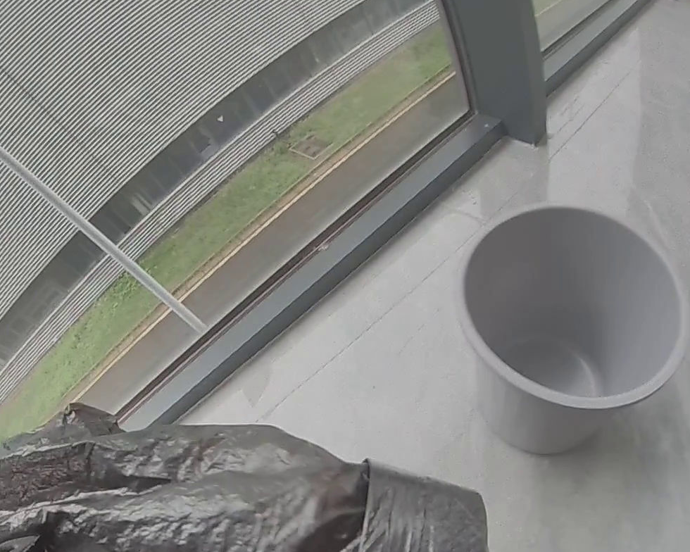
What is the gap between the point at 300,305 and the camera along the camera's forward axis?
69.7 cm

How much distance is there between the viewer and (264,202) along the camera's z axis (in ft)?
2.13

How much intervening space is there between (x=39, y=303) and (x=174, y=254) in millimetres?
240

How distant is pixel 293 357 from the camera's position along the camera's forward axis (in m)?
0.66

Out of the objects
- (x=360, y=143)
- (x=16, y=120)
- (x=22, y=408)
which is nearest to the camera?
(x=16, y=120)

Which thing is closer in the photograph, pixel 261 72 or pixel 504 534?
pixel 504 534

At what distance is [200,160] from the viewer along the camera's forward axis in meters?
0.54

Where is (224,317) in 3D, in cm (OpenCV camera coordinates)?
(-23.2, 7.9, 69.2)

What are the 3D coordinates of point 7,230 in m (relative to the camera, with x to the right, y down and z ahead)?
(-0.454, -0.092, 0.373)

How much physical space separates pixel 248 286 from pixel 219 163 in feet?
0.80

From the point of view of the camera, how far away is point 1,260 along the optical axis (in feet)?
1.24

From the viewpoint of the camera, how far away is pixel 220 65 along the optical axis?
0.51 m

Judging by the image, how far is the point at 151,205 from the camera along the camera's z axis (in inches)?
20.28

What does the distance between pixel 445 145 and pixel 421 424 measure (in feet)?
1.96

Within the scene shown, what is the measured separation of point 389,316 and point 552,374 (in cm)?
27.6

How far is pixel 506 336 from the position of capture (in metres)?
0.49

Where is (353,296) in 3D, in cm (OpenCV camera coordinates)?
(1.7, 3.8, 70.8)

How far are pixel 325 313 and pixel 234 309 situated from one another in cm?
17.9

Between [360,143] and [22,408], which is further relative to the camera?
[360,143]

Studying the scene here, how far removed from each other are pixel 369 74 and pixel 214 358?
60.8 centimetres

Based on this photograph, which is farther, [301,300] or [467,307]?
[301,300]

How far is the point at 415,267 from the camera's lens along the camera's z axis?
71.1cm

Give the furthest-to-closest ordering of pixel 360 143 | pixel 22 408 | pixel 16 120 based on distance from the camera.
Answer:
pixel 360 143 > pixel 22 408 > pixel 16 120
